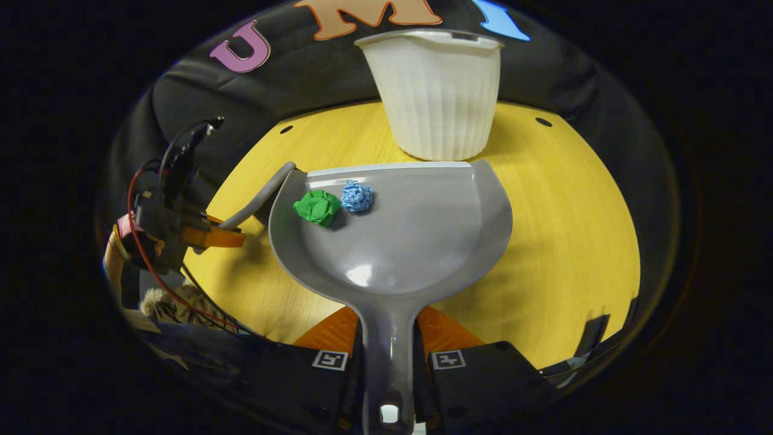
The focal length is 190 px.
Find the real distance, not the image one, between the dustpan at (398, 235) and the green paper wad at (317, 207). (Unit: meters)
0.080 m
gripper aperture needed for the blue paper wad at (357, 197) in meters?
0.029 m
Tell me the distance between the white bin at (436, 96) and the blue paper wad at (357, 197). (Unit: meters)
0.155 m
